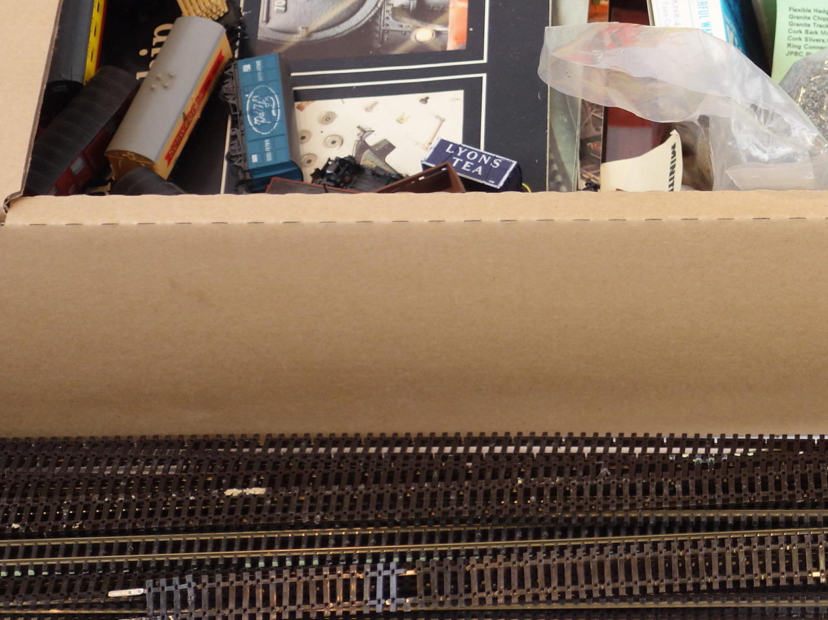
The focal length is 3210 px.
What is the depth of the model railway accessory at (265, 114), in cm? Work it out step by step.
Endpoints: (248, 57), (264, 189)
Actual span ≈ 4.9 cm
Span in the image = sqrt((264 - 248)^2 + (189 - 57)^2) = 133 px
Depth = focal length * actual span / span in the image = 3210 * 4.9 / 133 = 118.3 cm
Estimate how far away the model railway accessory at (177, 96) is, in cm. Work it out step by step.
Endpoints: (204, 17), (119, 177)
Actual span ≈ 7.0 cm
Span in the image = sqrt((204 - 119)^2 + (177 - 17)^2) = 181 px
Depth = focal length * actual span / span in the image = 3210 * 7.0 / 181 = 124.1 cm
